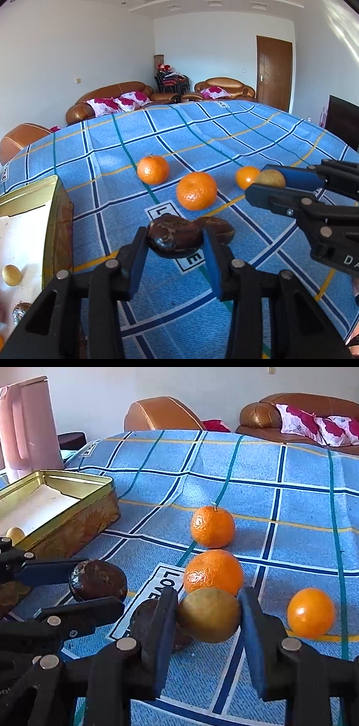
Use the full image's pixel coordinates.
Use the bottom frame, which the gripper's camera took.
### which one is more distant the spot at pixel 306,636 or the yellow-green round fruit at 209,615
spot at pixel 306,636

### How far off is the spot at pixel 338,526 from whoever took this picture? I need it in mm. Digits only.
272

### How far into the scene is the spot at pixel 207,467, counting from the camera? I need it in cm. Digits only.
39.4

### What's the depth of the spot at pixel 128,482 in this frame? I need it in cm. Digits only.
41.9

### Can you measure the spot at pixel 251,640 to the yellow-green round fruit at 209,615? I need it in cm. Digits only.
2.3

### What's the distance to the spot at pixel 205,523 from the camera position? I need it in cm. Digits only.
25.4

